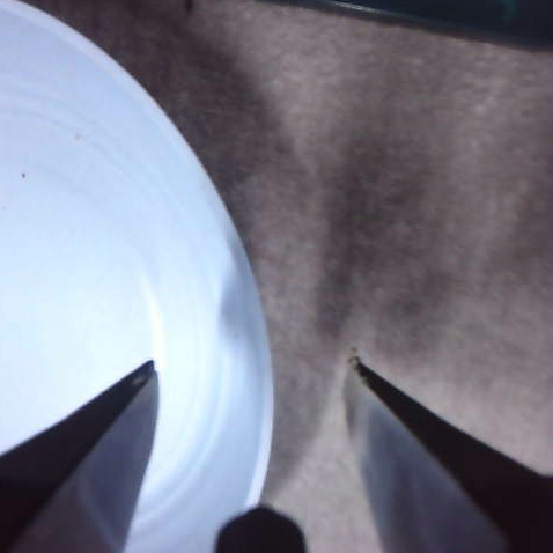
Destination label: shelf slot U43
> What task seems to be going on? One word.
Grasping
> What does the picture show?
A gripper's two open fingers are over the edge of a round, pale dish on a grey-brown fabric-like surface, with part of a dark object at the top right.
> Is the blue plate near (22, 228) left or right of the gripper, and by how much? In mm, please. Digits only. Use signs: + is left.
72
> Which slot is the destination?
Shelf slot U43
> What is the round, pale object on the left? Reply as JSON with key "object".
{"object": "plate or shallow bowl"}
